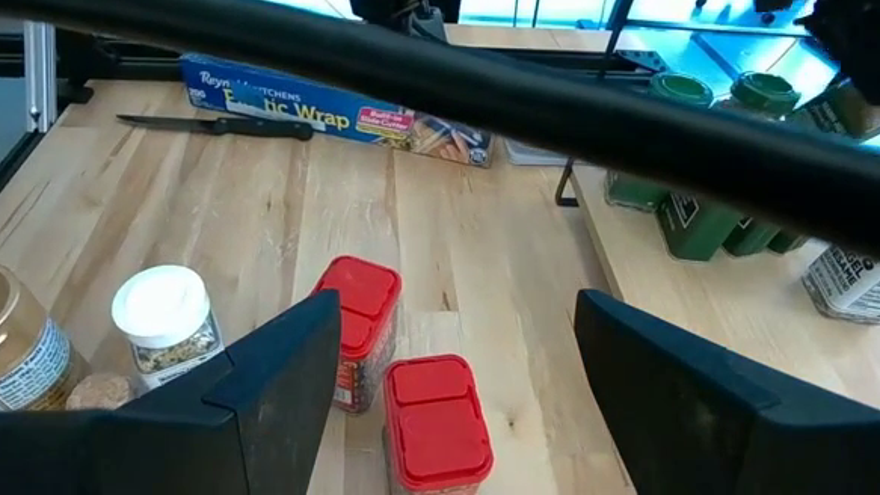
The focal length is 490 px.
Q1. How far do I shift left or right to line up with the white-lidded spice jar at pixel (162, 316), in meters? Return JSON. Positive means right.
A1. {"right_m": -0.138}

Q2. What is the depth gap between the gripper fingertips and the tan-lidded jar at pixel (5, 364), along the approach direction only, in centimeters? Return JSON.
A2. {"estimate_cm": 10.2}

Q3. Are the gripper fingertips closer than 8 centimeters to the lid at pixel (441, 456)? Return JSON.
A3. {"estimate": false}

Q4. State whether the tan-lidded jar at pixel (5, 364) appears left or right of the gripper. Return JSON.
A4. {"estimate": "left"}

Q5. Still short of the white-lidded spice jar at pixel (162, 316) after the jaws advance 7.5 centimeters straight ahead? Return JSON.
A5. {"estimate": true}

